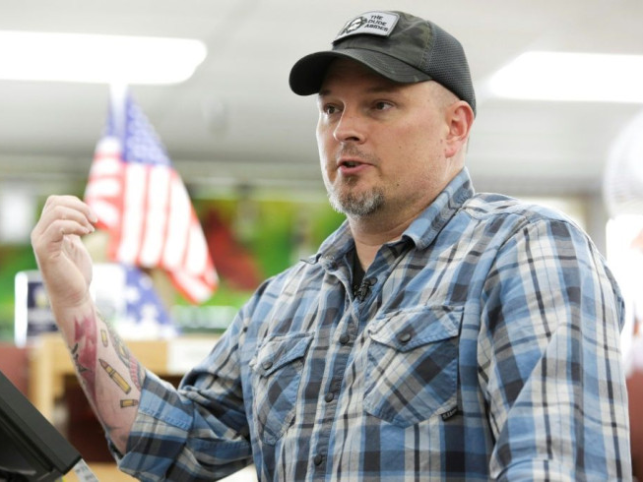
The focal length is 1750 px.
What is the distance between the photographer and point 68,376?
454cm

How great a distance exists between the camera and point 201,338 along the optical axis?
15.1ft

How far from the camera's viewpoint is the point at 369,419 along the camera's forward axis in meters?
2.23

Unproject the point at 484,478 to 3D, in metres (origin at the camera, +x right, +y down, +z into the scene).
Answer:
(0.20, 0.29, 2.14)

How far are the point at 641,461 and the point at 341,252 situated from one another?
0.76 meters

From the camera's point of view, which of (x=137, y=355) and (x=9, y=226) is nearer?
(x=137, y=355)

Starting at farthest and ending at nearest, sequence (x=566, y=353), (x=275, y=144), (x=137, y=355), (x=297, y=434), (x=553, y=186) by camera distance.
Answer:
(x=553, y=186)
(x=275, y=144)
(x=137, y=355)
(x=297, y=434)
(x=566, y=353)

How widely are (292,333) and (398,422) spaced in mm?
460

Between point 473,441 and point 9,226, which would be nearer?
point 473,441

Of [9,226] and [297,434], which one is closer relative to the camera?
[297,434]

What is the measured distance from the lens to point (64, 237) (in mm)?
2460

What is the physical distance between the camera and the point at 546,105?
12.5 m

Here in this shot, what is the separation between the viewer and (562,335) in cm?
199

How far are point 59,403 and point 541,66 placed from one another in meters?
6.73

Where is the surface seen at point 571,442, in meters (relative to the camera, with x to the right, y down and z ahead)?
(0.27, 0.22, 1.90)

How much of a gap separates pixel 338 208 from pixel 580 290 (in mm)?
646

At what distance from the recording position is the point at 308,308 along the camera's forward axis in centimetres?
265

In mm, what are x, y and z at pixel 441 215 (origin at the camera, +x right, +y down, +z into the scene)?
(172, -36, 2503)

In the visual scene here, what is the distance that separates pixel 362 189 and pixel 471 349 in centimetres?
42

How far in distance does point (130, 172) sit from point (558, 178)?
1206 cm

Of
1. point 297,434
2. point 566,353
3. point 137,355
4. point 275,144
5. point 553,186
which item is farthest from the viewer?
point 553,186

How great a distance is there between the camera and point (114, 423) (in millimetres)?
2693

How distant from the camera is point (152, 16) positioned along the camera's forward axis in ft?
29.4
